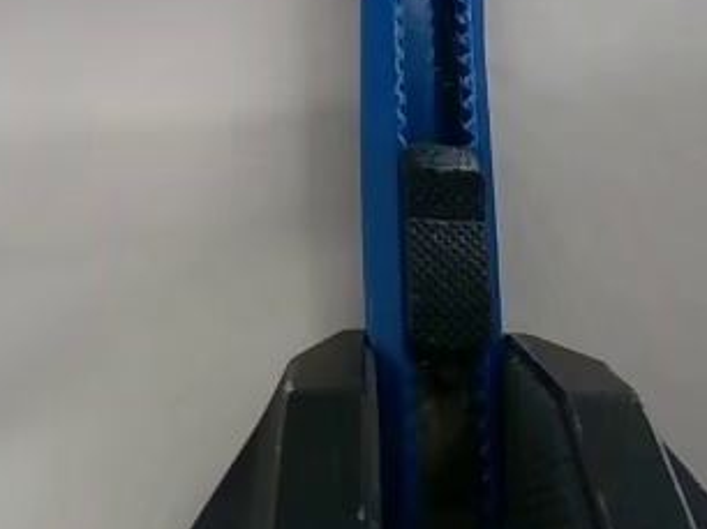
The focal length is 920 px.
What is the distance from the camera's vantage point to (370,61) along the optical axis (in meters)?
0.102

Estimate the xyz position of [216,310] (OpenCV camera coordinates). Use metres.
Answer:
(-0.015, 0.005, 0.102)

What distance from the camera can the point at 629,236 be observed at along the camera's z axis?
4.20 inches

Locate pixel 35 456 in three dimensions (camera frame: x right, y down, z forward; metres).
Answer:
(-0.033, 0.020, 0.096)

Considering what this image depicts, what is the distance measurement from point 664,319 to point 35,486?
0.072 m

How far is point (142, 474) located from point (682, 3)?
87 mm

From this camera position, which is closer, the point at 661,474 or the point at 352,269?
the point at 661,474

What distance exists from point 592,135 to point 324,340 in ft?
0.141

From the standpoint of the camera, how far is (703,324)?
4.08 inches

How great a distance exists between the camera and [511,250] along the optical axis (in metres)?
0.107

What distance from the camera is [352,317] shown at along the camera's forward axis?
10.3cm

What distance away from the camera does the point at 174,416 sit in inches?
3.86

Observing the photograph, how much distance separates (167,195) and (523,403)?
0.048 meters

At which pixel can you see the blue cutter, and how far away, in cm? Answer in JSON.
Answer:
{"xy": [426, 209], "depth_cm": 9.5}

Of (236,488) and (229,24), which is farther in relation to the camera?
(229,24)

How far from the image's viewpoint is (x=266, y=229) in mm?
105

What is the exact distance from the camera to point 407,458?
0.290ft
